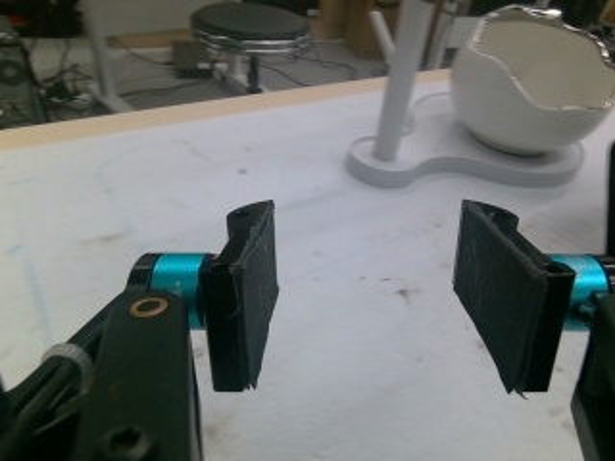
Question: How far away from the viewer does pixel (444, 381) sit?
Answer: The camera is 19.6 cm from pixel (444, 381).

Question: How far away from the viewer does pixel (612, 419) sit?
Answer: The camera is 6.5 cm from pixel (612, 419).

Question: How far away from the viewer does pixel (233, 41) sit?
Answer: The camera is 99.6 cm from pixel (233, 41).

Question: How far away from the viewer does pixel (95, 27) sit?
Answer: The camera is 150.1 cm from pixel (95, 27).

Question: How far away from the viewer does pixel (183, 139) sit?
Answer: The camera is 34.7 cm from pixel (183, 139).

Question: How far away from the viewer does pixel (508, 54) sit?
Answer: The camera is 38.0 cm from pixel (508, 54).

